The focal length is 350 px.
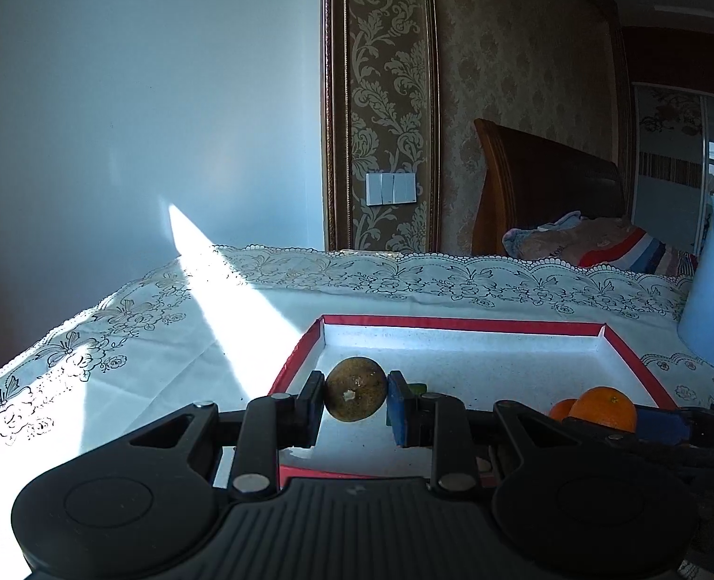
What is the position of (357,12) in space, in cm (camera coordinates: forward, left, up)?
(73.5, -0.2, 75.4)

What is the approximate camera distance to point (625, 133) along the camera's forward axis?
2.03 m

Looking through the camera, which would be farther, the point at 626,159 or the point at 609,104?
the point at 626,159

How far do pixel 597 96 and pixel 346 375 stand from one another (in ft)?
8.58

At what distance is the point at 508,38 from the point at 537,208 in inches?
30.49

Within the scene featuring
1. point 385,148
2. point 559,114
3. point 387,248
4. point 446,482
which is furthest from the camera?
point 559,114

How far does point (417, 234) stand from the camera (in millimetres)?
1072

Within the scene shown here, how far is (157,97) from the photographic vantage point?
2.095ft

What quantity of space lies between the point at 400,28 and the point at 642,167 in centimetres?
315.2

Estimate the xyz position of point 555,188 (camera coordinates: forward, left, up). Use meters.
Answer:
(1.378, -0.910, 0.469)

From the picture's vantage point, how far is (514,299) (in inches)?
18.49

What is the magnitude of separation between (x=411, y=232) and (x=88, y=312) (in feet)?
2.90

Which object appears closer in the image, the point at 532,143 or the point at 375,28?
the point at 375,28

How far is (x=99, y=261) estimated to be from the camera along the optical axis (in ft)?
2.25

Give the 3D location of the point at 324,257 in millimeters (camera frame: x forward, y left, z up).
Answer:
(647, 60, 60)

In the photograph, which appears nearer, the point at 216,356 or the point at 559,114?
the point at 216,356

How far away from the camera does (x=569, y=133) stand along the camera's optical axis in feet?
5.10

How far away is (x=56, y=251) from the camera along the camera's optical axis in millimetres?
611

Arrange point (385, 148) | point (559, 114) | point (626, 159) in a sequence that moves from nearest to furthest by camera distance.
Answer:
point (385, 148)
point (559, 114)
point (626, 159)

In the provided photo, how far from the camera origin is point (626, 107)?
1980 mm

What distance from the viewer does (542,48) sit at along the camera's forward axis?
1265mm

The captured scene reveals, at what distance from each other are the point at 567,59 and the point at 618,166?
43.18 inches

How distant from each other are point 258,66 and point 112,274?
24.77 inches
